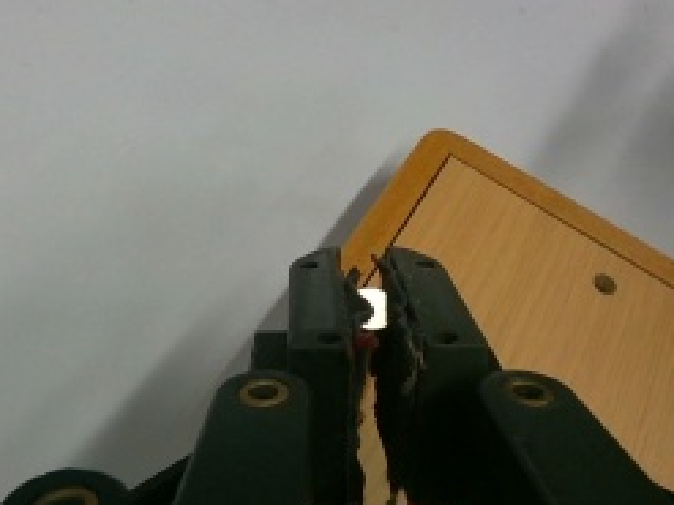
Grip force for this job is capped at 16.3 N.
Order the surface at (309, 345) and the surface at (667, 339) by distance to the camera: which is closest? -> the surface at (309, 345)
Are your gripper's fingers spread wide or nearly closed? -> Nearly closed
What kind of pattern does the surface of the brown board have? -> Wood grain
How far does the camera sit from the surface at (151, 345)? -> 137 mm
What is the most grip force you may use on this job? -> I may use at most 16.3 N of grip force.
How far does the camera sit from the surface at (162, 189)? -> 160 mm
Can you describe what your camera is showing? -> My dark gripper fingers are nearly together, with a small white piece visible between them, above the corner of a wooden board on a plain pale grey surface.
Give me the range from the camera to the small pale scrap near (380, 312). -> 90 mm
